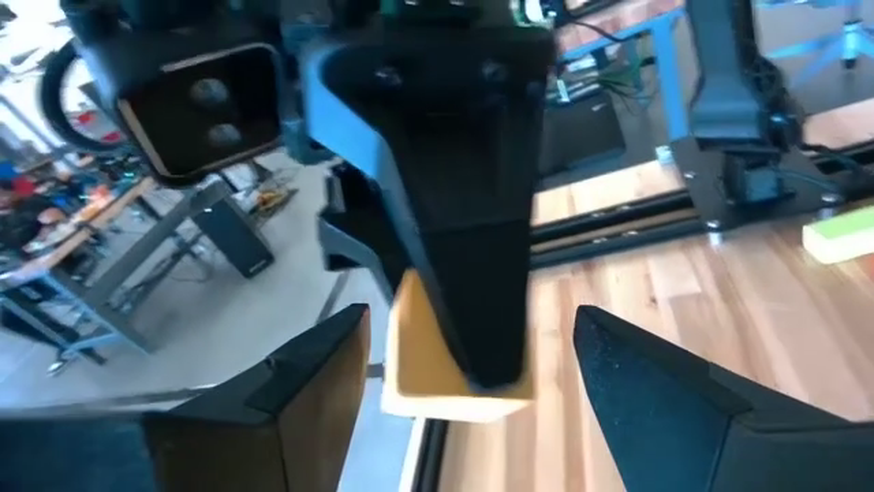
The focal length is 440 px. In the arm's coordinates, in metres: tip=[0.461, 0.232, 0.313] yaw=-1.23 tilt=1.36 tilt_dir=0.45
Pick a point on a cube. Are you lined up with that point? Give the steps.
Cube: at (411, 372)
Where the gripper would land, going straight down: (480, 327)
Gap right in the image ≈ -0.013 m
Gap up in the image ≈ -0.018 m
Image right, in the arm's axes = (cos(yaw), sin(yaw)) = (cos(-1.23), sin(-1.23)) = (0.334, -0.942)
Image up, in the arm's axes = (-sin(yaw), cos(yaw)) = (0.942, 0.334)
Move = gap right * image right + gap up * image up = -0.013 * (0.334, -0.942) + (-0.018) * (0.942, 0.334) = (-0.021, 0.006) m
Goal = tip + move = (0.461, 0.232) + (-0.021, 0.006) = (0.440, 0.238) m
Length of the move = sqrt((-0.021)^2 + 0.006^2) = 0.022 m
Lined up (within 0.02 m)? 0.022 >= 0.02, so no
